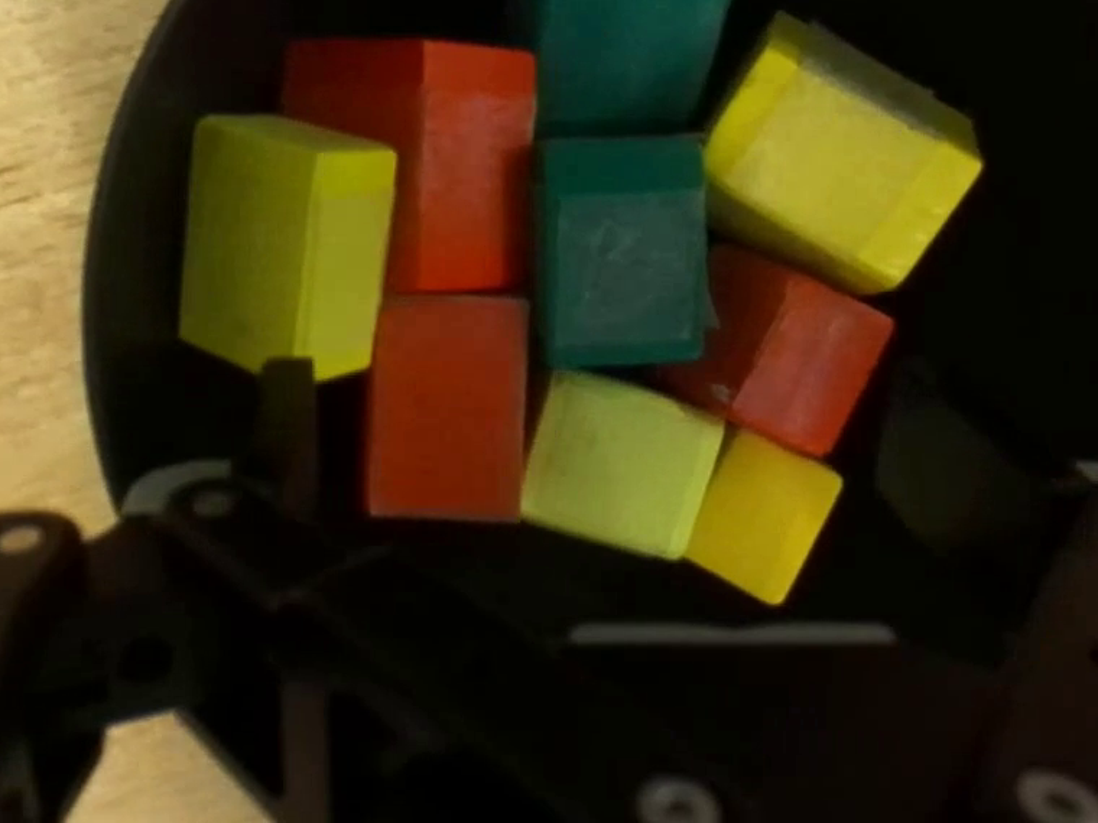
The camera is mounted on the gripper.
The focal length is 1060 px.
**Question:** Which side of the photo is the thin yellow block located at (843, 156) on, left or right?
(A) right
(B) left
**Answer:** (A) right

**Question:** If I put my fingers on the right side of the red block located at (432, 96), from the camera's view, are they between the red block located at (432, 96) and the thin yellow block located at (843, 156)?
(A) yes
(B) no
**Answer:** (A) yes

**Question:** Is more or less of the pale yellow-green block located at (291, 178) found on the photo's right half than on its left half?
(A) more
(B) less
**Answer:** (B) less

